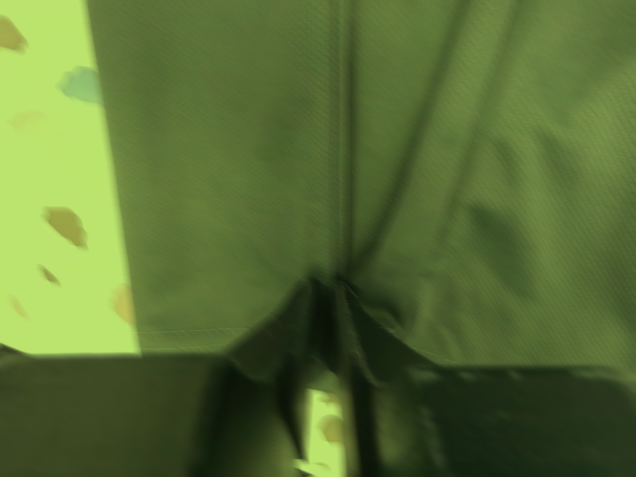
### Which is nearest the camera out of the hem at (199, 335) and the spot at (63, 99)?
the spot at (63, 99)

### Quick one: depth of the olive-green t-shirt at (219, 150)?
0.139 m

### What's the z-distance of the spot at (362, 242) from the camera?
0.154 m

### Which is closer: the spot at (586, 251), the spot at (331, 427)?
the spot at (586, 251)

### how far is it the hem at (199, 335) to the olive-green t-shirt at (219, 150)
0.081 m

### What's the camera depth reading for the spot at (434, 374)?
0.033 m

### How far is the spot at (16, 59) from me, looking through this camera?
0.132 m

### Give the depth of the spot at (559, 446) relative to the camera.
0.029 m

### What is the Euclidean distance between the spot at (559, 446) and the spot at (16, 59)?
0.179 m

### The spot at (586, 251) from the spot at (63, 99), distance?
0.194 m

